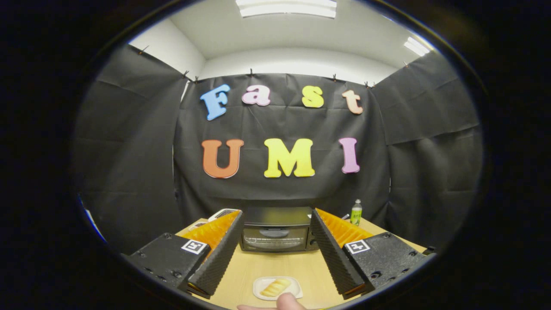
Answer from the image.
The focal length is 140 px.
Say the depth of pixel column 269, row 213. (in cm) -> 59.6
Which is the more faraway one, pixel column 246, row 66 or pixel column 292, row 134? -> pixel column 246, row 66
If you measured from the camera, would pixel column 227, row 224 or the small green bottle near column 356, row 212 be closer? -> pixel column 227, row 224
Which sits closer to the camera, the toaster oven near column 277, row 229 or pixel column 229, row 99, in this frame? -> toaster oven near column 277, row 229
